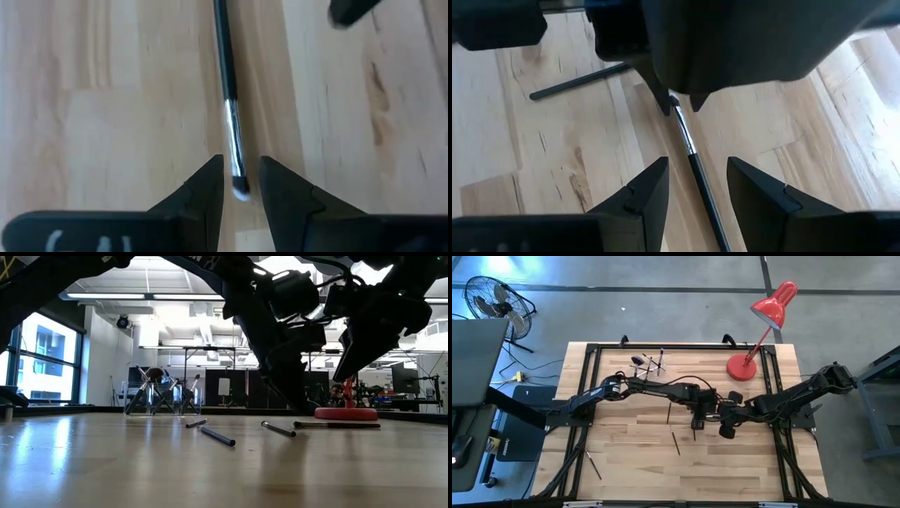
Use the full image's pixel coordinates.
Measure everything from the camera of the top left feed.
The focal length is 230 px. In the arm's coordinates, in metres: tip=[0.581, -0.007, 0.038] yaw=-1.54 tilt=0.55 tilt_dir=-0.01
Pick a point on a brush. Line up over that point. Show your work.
Brush: pixel (229, 98)
Spot straight below the gripper: (243, 168)
Gap right in the image ≈ -0.008 m
Gap up in the image ≈ 0.038 m
Image right, in the arm's axes = (cos(yaw), sin(yaw)) = (cos(-1.54), sin(-1.54)) = (0.031, -1.000)
Image up, in the arm's axes = (-sin(yaw), cos(yaw)) = (1.000, 0.031)
Move = gap right × image right + gap up × image up = -0.008 × (0.031, -1.000) + 0.038 × (1.000, 0.031) = (0.038, 0.009) m
New position = tip + move = (0.581, -0.007) + (0.038, 0.009) = (0.619, 0.002) m
Distance to move = √(0.038² + 0.009²) = 0.039 m
Lined up already (within 0.02 m)? 0.039 ≥ 0.02, so no
